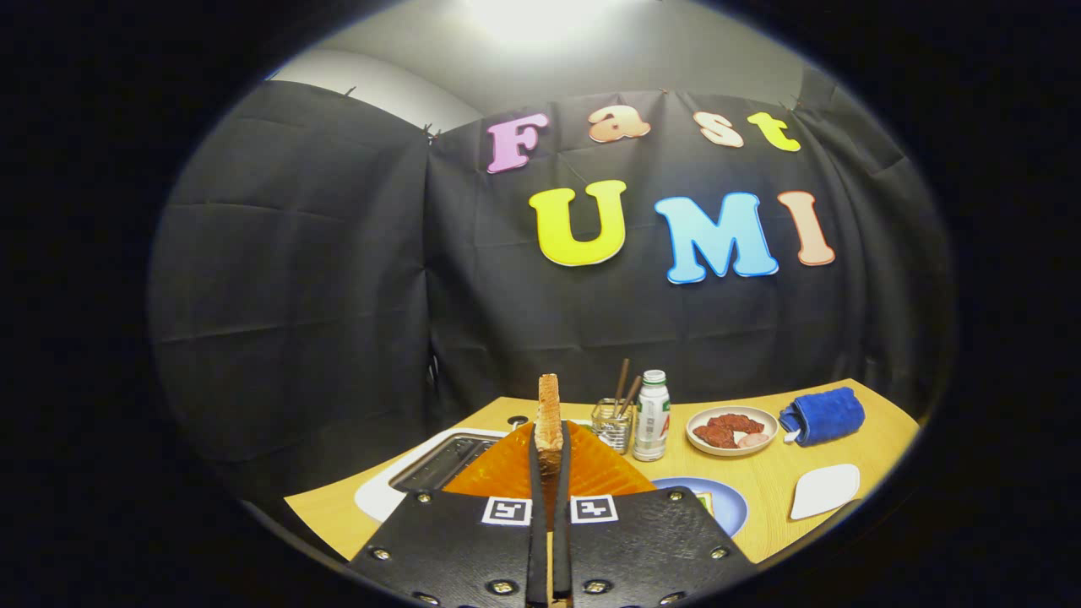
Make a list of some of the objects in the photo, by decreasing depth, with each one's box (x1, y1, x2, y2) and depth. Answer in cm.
1. yellow foam letter: [530, 180, 626, 266], 86.8 cm
2. blue foam letter: [655, 193, 779, 284], 65.4 cm
3. glass cup: [591, 398, 634, 454], 49.7 cm
4. red meat: [708, 414, 764, 433], 44.8 cm
5. red meat: [693, 425, 738, 448], 43.6 cm
6. white bottle: [632, 370, 671, 461], 42.1 cm

